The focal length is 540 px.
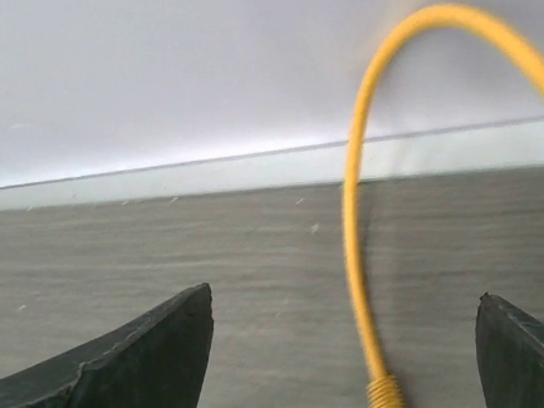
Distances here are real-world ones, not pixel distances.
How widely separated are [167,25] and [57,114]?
0.122 metres

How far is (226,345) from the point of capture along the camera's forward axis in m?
0.284

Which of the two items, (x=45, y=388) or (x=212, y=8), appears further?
(x=212, y=8)

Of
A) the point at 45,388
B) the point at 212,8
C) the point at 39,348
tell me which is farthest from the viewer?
the point at 39,348

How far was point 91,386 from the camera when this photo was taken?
87 millimetres

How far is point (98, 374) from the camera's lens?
91 mm

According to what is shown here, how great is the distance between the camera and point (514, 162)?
0.221 meters

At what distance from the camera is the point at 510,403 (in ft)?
0.353

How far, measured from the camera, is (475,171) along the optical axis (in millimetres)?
230

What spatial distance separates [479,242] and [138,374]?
0.161m

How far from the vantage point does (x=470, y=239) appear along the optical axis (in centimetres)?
22.1

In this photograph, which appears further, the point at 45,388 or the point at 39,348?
the point at 39,348

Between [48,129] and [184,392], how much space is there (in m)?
0.235

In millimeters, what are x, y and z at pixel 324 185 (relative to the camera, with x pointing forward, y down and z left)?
(274, -9, -27)

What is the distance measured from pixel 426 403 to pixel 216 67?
0.530 feet

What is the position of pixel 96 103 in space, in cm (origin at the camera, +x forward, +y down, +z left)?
(27.9, -4.8, 8.3)

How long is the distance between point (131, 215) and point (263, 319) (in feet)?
0.415

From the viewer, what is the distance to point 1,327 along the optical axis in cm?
40.9

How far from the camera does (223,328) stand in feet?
0.948

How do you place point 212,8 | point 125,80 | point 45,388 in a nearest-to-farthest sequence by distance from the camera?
1. point 45,388
2. point 212,8
3. point 125,80

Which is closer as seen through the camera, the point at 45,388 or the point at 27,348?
the point at 45,388

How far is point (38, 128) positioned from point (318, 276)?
180mm

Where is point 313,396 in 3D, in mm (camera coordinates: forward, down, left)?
(246, 89, -19)
